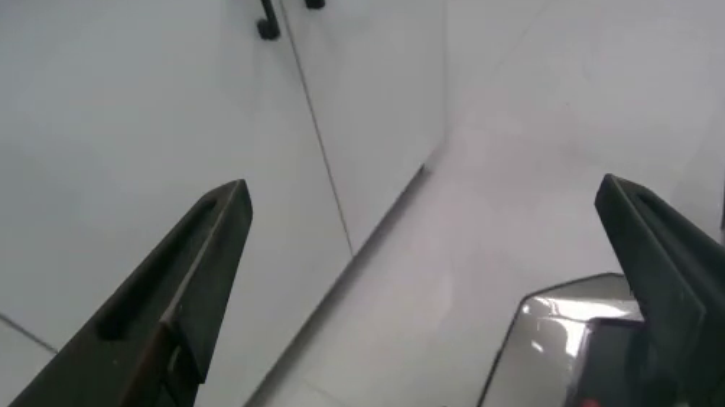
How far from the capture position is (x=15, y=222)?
0.40 m

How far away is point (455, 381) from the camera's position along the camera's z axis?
0.85 metres

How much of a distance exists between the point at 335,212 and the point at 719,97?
3.418 feet

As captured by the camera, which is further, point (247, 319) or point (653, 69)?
point (653, 69)

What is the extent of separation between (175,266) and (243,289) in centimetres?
60.0

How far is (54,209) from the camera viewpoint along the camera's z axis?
0.42 m

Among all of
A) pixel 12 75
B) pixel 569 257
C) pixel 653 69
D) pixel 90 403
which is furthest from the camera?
pixel 653 69

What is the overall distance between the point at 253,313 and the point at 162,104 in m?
0.36

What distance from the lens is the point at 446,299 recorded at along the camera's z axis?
0.96 metres

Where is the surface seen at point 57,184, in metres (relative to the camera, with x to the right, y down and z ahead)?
(-0.259, -0.016, 0.415)

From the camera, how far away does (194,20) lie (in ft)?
1.55

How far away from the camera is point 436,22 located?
89.9 centimetres

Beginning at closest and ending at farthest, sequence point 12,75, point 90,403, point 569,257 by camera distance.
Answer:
1. point 90,403
2. point 12,75
3. point 569,257

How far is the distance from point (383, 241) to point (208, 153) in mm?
596

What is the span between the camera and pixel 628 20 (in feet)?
4.58

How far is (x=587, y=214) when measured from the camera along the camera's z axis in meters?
1.04

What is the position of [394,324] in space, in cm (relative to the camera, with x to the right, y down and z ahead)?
(6.6, 24.2, 94.4)

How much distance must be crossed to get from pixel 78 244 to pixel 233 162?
0.623ft

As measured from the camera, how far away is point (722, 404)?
7.6 centimetres

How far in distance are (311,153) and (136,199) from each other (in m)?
0.28

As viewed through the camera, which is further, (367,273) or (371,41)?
(367,273)

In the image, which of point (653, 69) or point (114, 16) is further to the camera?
point (653, 69)

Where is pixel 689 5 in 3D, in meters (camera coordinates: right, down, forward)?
(1.011, -0.616, 1.399)
